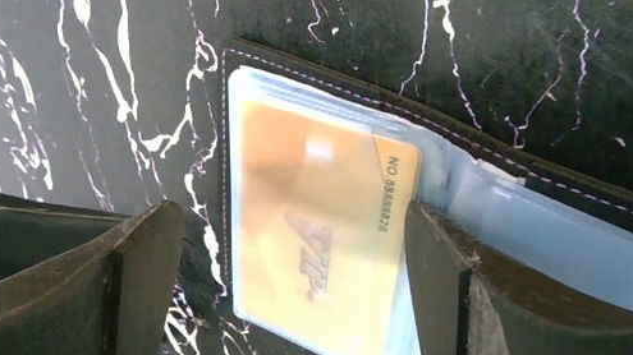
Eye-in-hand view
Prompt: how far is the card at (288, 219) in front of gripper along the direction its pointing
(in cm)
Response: Approximately 1.2 cm.

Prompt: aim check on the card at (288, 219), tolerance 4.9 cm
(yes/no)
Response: Yes.

